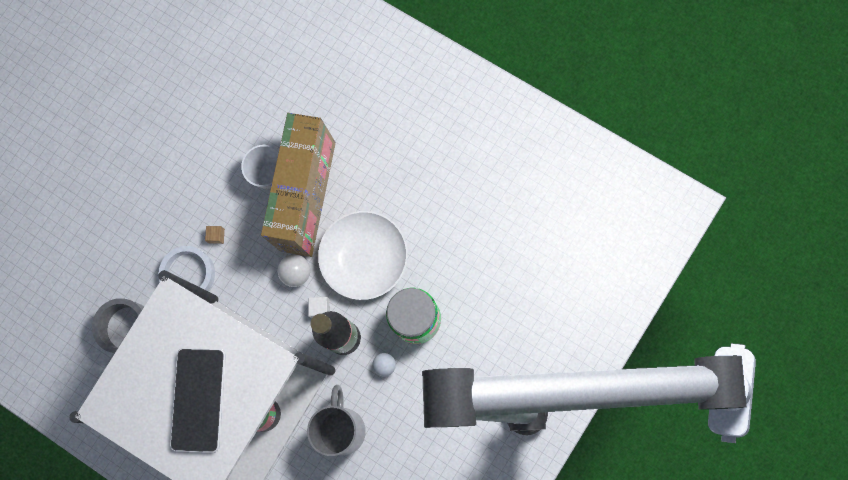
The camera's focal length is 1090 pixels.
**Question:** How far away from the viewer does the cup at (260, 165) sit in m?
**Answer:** 1.95 m

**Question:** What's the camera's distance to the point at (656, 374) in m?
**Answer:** 1.23 m

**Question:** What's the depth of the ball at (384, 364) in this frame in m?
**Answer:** 1.84 m

